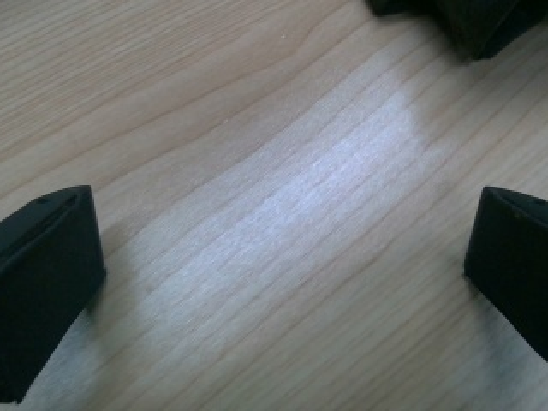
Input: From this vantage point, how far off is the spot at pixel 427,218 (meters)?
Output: Estimated at 0.105 m.
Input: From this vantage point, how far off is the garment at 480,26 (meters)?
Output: Estimated at 0.112 m.
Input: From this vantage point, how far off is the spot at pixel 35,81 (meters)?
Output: Estimated at 0.117 m.
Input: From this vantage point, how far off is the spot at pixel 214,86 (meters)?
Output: Estimated at 0.118 m.
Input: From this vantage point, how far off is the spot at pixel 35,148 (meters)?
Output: Estimated at 0.108 m.
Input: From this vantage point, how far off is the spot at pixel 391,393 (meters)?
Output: Estimated at 0.089 m.
